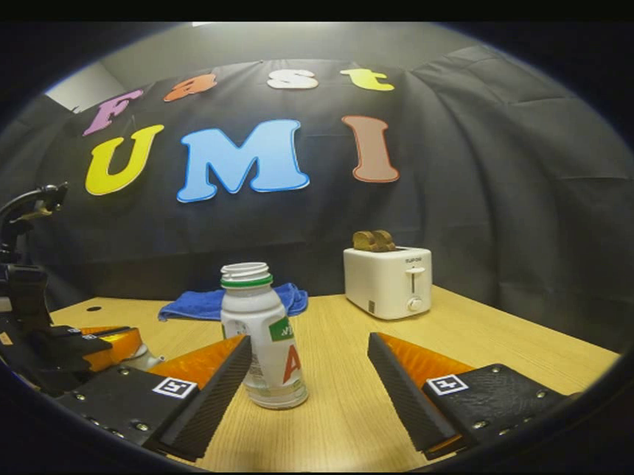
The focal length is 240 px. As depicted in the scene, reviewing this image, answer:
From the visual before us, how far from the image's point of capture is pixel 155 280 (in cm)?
57.6

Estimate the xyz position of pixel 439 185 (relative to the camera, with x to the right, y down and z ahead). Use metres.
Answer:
(0.366, -0.186, 0.650)

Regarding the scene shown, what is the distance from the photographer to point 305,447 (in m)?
0.118

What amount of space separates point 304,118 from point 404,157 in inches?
12.14

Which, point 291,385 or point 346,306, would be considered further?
point 346,306

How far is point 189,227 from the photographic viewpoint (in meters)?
0.586

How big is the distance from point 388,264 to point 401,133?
1.653 ft

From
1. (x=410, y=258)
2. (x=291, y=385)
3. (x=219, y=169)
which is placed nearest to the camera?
(x=291, y=385)

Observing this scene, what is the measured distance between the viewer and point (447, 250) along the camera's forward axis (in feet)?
2.103

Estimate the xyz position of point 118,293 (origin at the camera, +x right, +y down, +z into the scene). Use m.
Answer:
(-0.631, 0.175, 0.559)

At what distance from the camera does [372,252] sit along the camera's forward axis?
0.447 m

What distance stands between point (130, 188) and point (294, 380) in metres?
0.768

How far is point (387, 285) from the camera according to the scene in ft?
1.301

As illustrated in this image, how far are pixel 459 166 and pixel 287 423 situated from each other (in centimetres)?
84.5

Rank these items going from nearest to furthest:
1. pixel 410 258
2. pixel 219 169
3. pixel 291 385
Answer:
pixel 291 385 → pixel 410 258 → pixel 219 169

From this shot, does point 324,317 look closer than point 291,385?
No

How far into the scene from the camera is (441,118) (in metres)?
0.674

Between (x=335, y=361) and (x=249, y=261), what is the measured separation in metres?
0.394

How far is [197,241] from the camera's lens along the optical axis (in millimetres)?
586

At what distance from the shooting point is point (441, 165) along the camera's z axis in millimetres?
657

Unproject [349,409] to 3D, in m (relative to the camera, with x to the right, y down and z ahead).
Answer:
(0.035, 0.178, 0.171)

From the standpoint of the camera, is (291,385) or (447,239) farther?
(447,239)

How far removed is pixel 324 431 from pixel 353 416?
3.4cm
